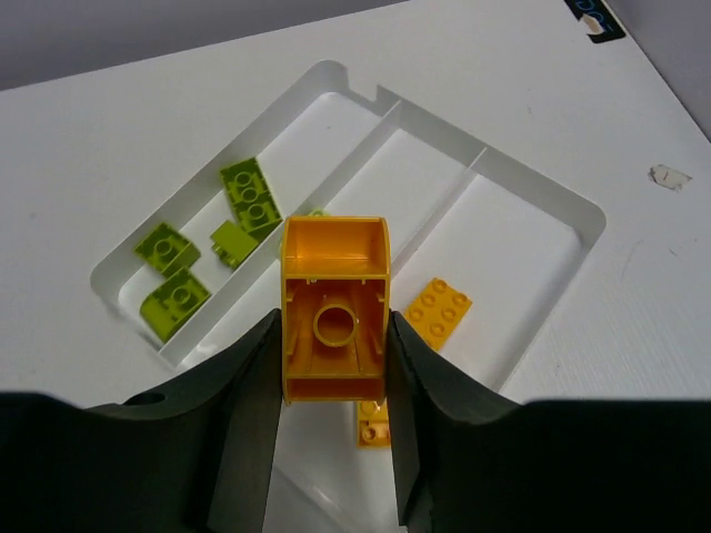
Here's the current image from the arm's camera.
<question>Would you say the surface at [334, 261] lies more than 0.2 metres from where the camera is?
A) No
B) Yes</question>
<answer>A</answer>
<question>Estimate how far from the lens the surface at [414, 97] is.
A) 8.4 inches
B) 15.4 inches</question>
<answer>B</answer>
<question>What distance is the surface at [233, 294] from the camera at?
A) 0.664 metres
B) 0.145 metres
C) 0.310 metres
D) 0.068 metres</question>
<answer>C</answer>
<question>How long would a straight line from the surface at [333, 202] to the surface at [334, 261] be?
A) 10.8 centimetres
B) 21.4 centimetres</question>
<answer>B</answer>
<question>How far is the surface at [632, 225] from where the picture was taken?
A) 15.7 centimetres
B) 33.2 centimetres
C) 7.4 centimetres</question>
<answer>B</answer>
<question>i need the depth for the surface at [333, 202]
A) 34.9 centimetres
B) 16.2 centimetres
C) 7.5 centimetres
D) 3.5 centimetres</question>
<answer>A</answer>
